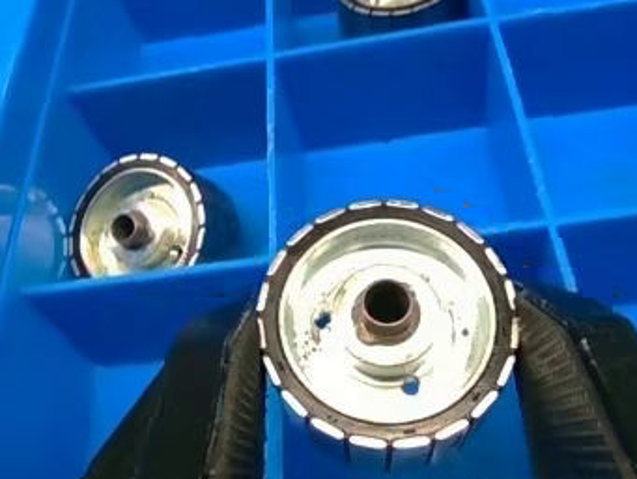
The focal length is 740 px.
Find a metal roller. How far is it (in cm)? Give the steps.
Pixel: (385, 319)
Edges: (296, 234), (479, 418)
Span in pixels = √((479 − 296)² + (418 − 234)²) = 260 px
True span ≈ 3.9 cm
Depth = focal length × true span ÷ span in pixels = 740 × 3.9 ÷ 260 = 11.1 cm
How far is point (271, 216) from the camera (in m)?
0.142
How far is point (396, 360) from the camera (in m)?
0.103
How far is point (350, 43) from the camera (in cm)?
16.7
